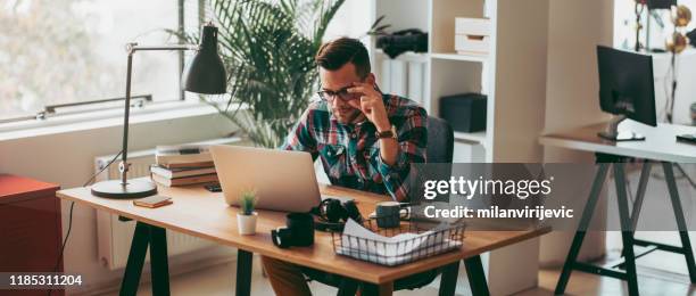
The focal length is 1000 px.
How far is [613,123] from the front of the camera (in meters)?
4.52

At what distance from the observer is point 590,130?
15.6 feet

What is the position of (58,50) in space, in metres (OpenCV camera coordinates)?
(-1.31, -0.44, 4.51)

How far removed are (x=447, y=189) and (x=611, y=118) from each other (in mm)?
1753

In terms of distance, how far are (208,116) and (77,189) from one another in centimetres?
147

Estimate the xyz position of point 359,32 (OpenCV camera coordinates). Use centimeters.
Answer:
(6, -59, 507)

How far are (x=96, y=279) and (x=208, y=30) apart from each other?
171 centimetres

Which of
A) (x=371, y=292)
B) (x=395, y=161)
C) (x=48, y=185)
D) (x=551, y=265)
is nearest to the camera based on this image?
(x=371, y=292)

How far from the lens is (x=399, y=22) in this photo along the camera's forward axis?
4789mm

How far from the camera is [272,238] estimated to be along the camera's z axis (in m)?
2.82

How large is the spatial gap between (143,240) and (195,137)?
1516mm

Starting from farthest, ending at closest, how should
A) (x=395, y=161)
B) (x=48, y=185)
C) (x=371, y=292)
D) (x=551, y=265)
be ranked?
(x=551, y=265) > (x=48, y=185) > (x=395, y=161) > (x=371, y=292)

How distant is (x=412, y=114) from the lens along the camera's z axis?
3.40 meters

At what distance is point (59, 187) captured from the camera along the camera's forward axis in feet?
13.2

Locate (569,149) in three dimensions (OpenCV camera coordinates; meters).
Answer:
(1.09, 0.01, 4.91)

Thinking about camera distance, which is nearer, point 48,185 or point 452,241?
point 452,241

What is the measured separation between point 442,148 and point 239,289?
1.03 m

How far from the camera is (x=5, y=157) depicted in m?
4.20

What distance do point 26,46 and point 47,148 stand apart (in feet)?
1.53

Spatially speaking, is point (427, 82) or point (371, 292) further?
point (427, 82)

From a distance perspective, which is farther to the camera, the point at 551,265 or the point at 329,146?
the point at 551,265

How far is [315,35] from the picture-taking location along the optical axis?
179 inches

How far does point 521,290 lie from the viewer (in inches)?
184
